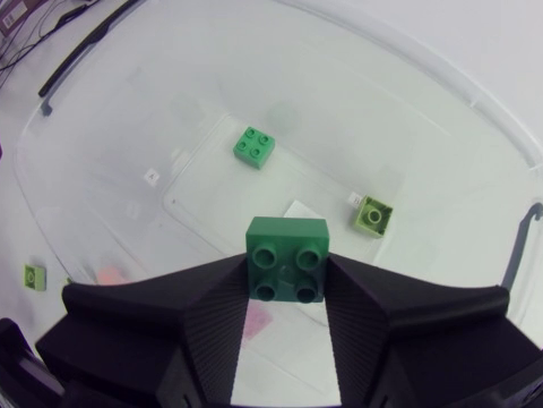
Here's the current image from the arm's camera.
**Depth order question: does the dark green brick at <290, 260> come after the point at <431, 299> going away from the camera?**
Yes

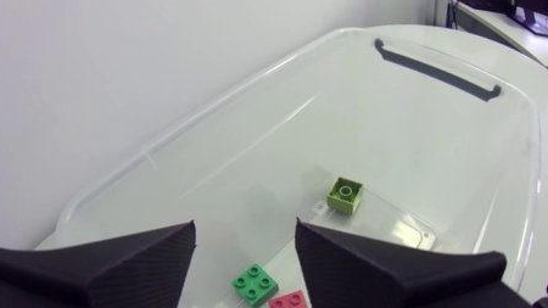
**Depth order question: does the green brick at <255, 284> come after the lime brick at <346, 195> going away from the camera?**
No

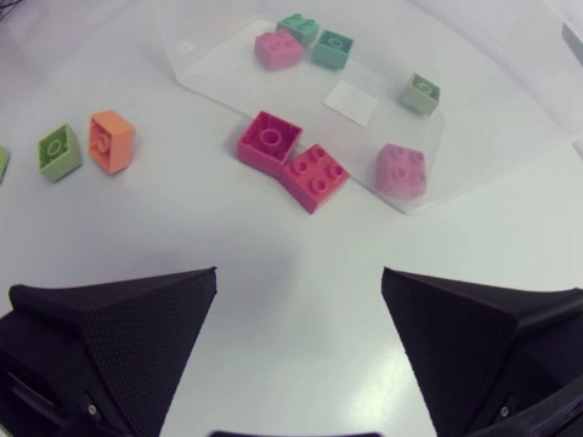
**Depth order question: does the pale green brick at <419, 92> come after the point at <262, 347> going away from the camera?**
No

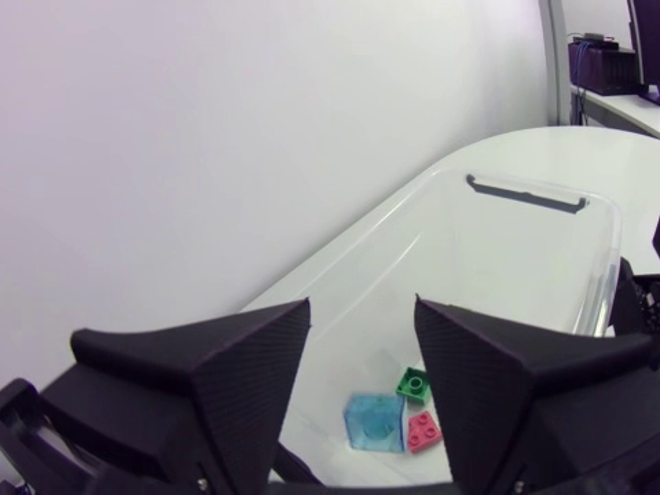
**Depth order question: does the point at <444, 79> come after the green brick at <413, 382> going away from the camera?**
Yes

